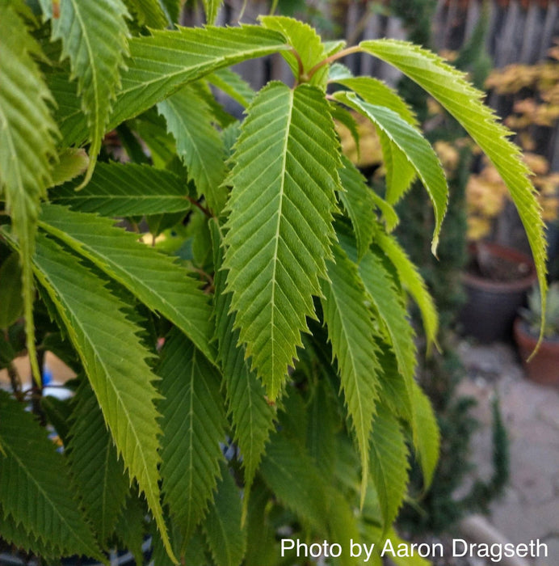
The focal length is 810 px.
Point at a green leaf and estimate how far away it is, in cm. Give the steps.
Pixel: (109, 363)
Endpoints: (39, 234), (172, 555)
Apparent size = √((172 - 39)² + (555 - 234)²) = 347 px
Real size ≈ 11.4 cm
Depth = focal length × real size / apparent size = 810 × 11.4 / 347 = 26.6 cm
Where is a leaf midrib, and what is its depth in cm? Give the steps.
Pixel: (277, 230)
Endpoints: (272, 390), (289, 92)
Apparent size = √((289 - 272)² + (390 - 92)²) = 298 px
Real size ≈ 9.5 cm
Depth = focal length × real size / apparent size = 810 × 9.5 / 298 = 25.8 cm
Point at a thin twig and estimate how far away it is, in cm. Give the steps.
Pixel: (333, 59)
Endpoints: (307, 73), (359, 46)
Apparent size = √((359 - 307)² + (73 - 46)²) = 59 px
Real size ≈ 2.2 cm
Depth = focal length × real size / apparent size = 810 × 2.2 / 59 = 30.2 cm
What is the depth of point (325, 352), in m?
0.32
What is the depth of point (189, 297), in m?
0.29
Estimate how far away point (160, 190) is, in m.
0.32
